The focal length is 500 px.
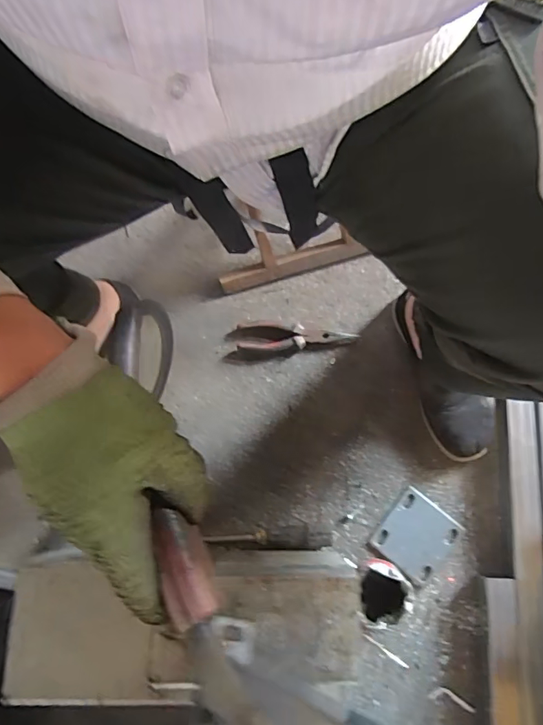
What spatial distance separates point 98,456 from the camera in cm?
25.8

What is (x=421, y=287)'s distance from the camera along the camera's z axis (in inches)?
15.37

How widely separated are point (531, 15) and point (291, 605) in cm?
51.7

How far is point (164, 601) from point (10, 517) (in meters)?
0.619

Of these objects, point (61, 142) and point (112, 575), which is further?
point (61, 142)

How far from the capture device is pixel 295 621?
481 mm

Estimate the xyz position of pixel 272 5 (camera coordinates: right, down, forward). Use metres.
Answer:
(0.001, -0.145, 0.210)

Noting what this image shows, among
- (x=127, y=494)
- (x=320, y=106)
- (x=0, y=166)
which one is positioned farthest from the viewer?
(x=0, y=166)

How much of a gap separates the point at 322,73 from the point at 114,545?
27.5cm

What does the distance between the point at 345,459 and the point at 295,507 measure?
0.104m

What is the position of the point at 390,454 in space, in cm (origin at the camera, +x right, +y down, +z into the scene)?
(18.5, 14.4, 76.1)

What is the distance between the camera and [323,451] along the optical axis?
76.9cm

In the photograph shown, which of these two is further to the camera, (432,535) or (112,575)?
(432,535)

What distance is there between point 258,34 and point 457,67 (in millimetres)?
183

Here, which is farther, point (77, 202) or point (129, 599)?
point (77, 202)

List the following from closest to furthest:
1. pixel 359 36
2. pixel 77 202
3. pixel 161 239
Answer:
pixel 359 36, pixel 77 202, pixel 161 239

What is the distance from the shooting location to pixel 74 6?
0.715 ft

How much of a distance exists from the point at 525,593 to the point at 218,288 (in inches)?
25.63

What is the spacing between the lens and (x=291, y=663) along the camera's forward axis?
465 mm

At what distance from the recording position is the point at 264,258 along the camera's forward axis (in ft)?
2.693

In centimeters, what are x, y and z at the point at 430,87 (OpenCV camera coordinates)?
(11.1, -18.9, 34.5)

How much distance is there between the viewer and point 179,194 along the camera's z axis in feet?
1.588

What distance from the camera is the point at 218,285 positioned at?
2.770ft
